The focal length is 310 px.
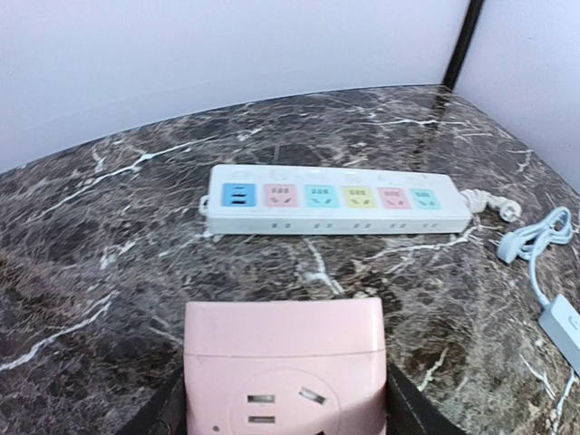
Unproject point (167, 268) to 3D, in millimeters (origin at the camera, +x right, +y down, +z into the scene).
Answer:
(-109, 47, 279)

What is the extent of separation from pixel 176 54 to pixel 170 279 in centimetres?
33.7

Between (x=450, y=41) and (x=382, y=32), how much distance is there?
0.27m

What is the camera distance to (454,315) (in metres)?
0.27

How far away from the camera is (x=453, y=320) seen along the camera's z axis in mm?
263

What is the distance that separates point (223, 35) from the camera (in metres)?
0.42

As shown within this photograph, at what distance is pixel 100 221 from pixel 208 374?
296 millimetres

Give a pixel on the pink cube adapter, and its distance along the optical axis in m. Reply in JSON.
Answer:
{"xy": [283, 363], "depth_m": 0.078}

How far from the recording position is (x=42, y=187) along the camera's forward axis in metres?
0.33

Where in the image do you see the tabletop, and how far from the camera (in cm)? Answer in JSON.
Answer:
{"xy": [110, 273], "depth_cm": 26.7}

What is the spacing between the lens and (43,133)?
0.37m

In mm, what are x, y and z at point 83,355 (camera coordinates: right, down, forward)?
(-169, 116, 209)

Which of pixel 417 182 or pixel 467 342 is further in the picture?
pixel 417 182

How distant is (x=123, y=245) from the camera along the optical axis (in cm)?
29.0

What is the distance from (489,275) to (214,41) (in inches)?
19.63

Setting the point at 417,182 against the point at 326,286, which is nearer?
the point at 326,286

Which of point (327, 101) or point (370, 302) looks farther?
point (327, 101)

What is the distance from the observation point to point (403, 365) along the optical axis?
0.763 feet

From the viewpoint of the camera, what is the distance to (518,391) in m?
0.21

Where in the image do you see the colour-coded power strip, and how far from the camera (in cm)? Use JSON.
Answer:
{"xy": [335, 200], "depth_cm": 31.6}
